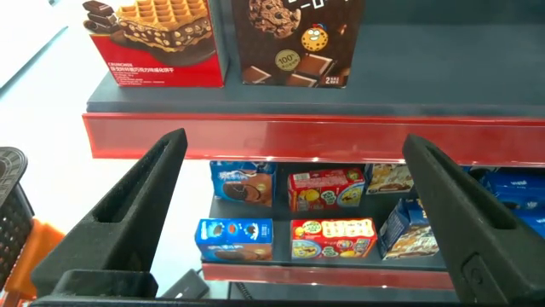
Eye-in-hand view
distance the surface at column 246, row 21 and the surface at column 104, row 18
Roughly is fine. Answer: 10 centimetres
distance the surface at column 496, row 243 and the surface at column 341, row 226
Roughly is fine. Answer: 42 centimetres
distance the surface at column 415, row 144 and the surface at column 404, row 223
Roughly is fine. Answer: 36 centimetres
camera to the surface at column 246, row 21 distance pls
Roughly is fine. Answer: 20 centimetres
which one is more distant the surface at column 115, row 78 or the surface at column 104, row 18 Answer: the surface at column 115, row 78
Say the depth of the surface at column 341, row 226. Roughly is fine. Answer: 48 centimetres
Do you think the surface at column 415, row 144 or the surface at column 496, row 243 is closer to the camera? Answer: the surface at column 496, row 243
